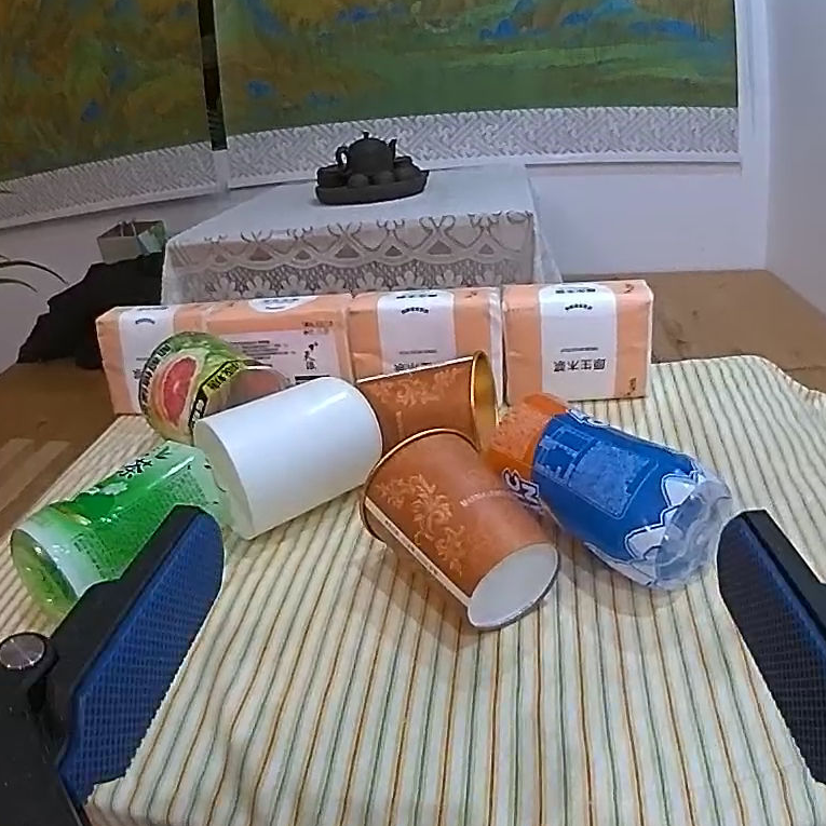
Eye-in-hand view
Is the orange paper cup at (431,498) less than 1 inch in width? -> No
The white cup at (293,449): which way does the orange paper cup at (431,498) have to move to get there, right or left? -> Left
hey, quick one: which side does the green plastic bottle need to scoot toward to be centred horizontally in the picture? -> Right
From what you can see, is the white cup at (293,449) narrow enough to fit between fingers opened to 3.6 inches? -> Yes
